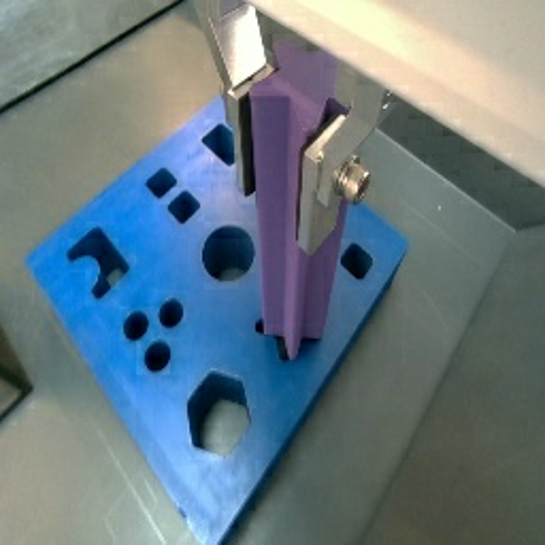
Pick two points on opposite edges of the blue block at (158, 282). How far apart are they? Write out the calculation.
Physical size ≈ 23.4 cm
Opposite edges: (72, 220), (317, 397)
Size in pixels = √((317 - 72)² + (397 - 220)²) = 302 px
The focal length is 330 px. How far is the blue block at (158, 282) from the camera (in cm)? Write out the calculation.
Depth = focal length × physical size / size in pixels = 330 × 23.4 / 302 = 25.6 cm
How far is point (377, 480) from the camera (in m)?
0.251
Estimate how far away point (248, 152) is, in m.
0.140
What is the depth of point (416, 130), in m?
0.376
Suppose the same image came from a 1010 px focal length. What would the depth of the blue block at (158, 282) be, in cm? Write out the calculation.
Depth = focal length × physical size / size in pixels = 1010 × 23.4 / 302 = 78.3 cm
